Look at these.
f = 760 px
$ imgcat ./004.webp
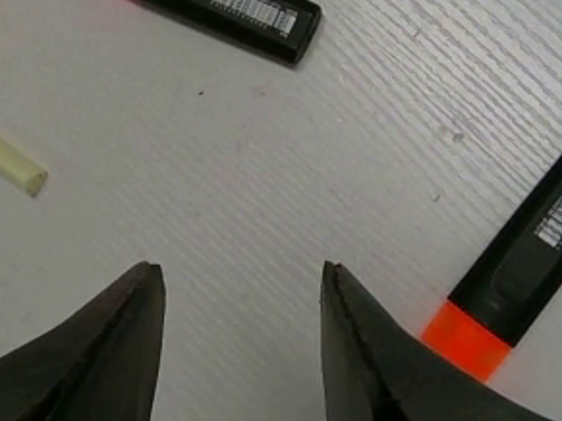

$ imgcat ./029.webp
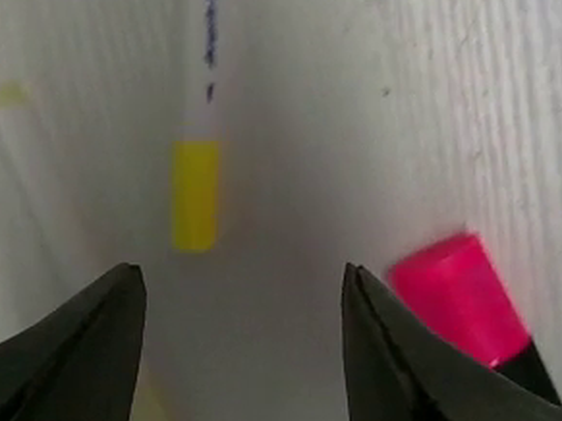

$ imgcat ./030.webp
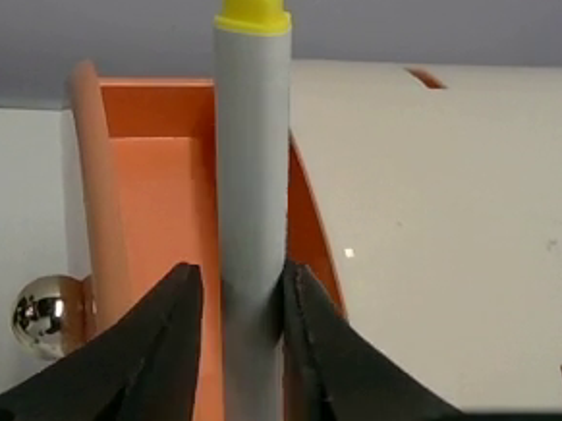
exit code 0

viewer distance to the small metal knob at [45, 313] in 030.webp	0.199 m
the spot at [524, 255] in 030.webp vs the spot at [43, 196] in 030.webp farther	the spot at [43, 196] in 030.webp
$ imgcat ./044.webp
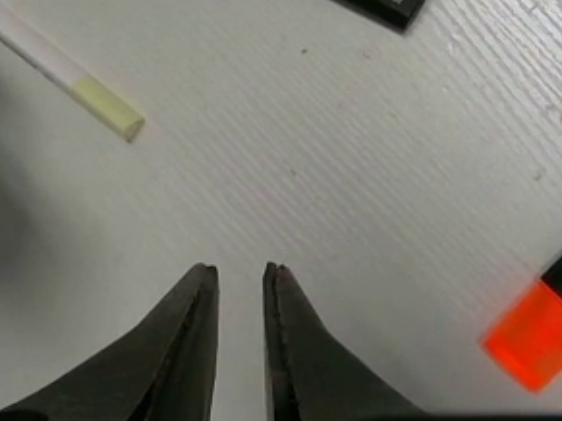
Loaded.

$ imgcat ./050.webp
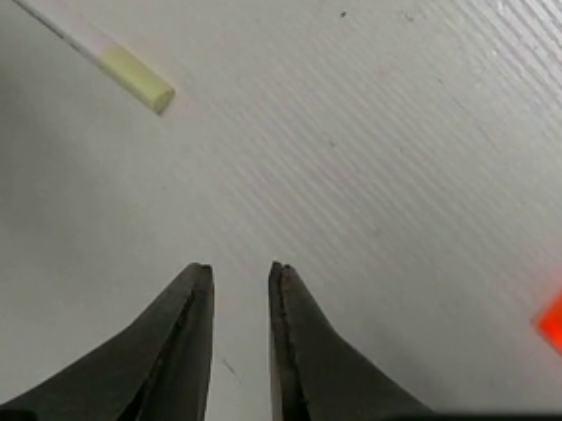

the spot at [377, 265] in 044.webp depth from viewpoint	0.292 m
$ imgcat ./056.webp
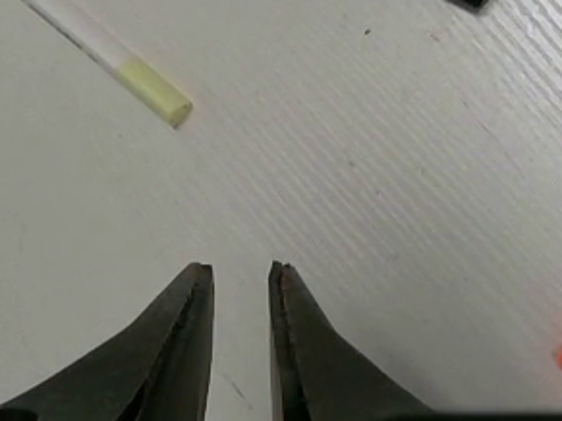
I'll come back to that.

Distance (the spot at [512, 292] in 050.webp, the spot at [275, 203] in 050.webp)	0.092 m
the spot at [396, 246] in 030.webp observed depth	0.186 m
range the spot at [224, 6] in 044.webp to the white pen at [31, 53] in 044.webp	0.088 m
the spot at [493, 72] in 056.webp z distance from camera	0.255 m
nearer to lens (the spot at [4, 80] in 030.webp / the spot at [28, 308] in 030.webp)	the spot at [28, 308] in 030.webp
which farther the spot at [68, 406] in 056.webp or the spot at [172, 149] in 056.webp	the spot at [172, 149] in 056.webp
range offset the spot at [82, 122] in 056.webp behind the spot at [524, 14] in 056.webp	0.059 m
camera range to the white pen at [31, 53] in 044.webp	0.320 m
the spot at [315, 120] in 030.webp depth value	0.210 m
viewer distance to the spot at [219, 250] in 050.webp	0.298 m
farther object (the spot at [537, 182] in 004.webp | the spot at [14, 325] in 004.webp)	the spot at [14, 325] in 004.webp
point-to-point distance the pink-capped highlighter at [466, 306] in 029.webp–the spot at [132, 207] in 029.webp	0.096 m
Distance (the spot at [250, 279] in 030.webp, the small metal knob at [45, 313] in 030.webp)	0.086 m
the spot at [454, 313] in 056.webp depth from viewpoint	0.263 m
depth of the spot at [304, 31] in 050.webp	0.281 m
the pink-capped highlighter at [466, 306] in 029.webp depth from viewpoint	0.197 m
